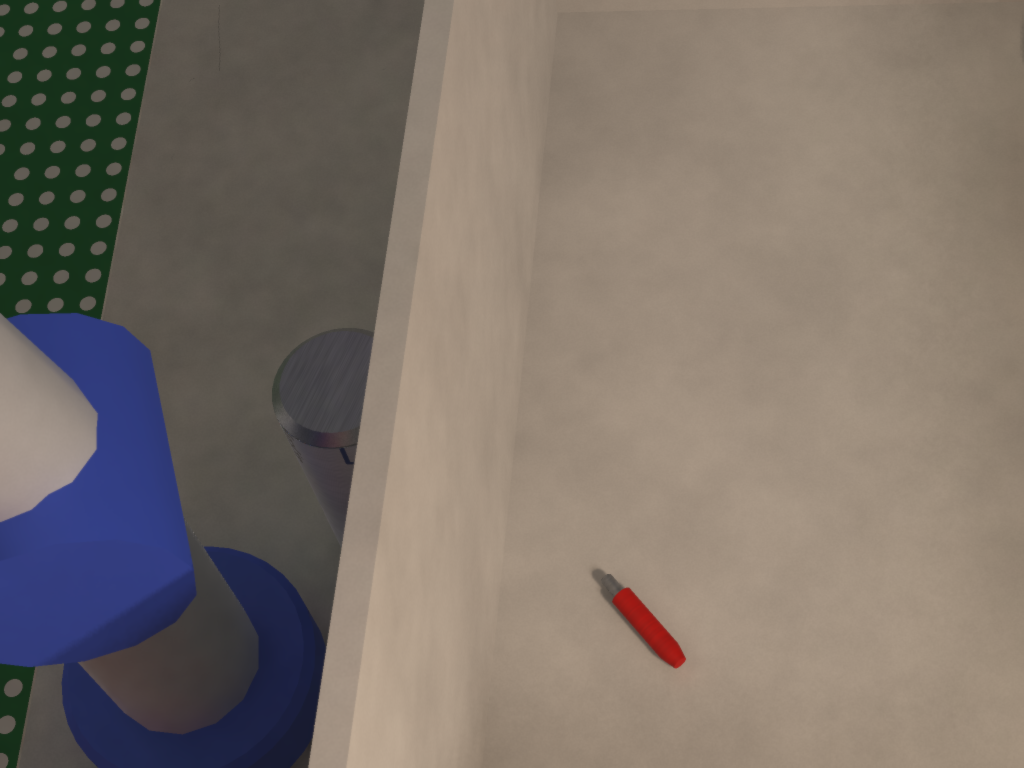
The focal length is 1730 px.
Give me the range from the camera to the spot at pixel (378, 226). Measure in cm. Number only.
86.2

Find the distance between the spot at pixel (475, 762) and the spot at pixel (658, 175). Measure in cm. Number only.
31.1

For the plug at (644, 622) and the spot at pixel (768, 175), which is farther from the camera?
spot at pixel (768, 175)

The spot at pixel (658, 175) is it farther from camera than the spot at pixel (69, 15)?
nope

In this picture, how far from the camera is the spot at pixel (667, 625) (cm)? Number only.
73.0

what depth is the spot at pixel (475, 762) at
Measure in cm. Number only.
69.4

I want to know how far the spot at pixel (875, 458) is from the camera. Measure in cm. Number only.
75.8

